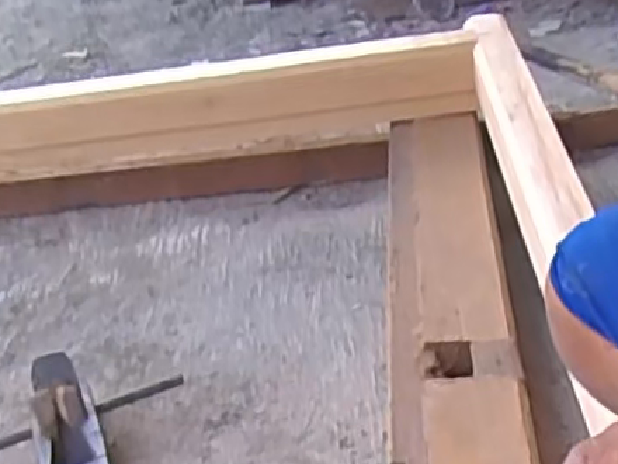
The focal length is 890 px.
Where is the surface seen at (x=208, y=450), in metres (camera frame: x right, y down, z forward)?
(-0.099, 0.215, 0.879)

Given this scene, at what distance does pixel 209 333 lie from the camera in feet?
3.419

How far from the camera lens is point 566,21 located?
1.919 meters

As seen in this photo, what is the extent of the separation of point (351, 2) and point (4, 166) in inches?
40.95

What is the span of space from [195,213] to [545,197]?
606 millimetres

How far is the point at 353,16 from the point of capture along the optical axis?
2.042 m

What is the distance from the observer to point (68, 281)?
3.972ft

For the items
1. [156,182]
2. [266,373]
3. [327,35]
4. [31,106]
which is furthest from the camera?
[327,35]

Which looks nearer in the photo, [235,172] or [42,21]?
[235,172]

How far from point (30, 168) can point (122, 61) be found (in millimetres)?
654

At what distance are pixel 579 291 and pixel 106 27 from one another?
5.414ft

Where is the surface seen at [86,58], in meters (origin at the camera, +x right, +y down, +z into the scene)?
(-0.472, -0.368, 1.905)

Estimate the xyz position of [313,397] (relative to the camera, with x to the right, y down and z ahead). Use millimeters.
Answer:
(5, 169, 915)

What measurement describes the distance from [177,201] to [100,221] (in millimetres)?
117

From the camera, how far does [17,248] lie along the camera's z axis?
4.275 ft

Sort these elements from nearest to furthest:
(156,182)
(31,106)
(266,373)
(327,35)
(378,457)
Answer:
(378,457), (266,373), (31,106), (156,182), (327,35)

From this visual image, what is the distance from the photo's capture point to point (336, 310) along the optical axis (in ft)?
3.306

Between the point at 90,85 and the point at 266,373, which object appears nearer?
the point at 266,373

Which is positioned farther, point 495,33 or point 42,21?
point 42,21

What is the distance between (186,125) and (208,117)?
0.037 metres

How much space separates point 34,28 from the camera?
6.712 ft

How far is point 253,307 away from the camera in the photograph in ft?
3.517

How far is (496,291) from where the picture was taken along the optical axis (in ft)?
2.972
